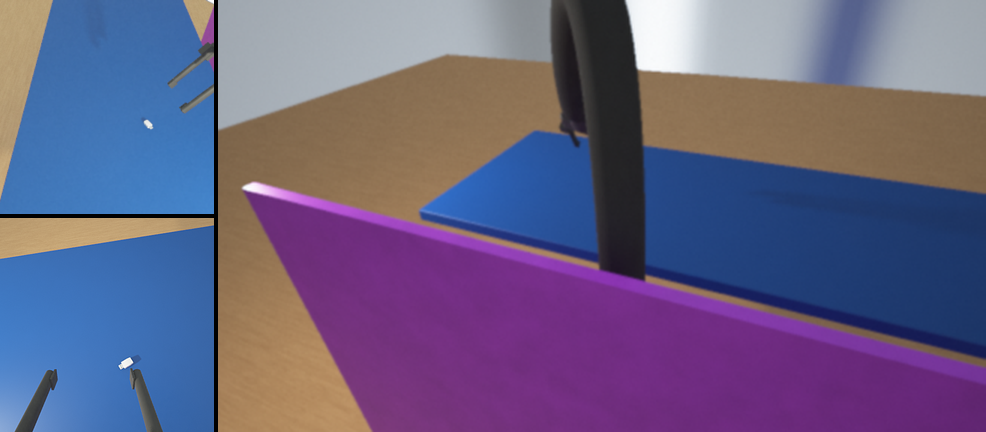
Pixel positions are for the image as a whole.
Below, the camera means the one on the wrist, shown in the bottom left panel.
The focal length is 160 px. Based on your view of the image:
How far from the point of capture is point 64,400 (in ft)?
0.967

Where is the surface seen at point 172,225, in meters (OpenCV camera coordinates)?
(0.638, -0.967, 1.601)

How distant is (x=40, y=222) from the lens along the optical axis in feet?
6.838

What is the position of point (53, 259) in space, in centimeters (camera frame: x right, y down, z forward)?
(-14.7, -18.2, 44.9)

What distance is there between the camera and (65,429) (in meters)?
0.275

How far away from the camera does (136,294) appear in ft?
1.152

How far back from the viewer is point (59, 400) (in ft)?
0.971

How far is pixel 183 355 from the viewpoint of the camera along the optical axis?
0.285 m

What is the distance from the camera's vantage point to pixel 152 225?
1.654m

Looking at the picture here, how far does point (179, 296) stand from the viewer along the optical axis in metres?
0.330

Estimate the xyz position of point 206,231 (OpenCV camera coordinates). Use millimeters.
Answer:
(227, -215, 380)

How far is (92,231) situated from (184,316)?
6.038 ft

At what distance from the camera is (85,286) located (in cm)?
38.9

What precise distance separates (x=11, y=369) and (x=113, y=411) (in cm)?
22.7
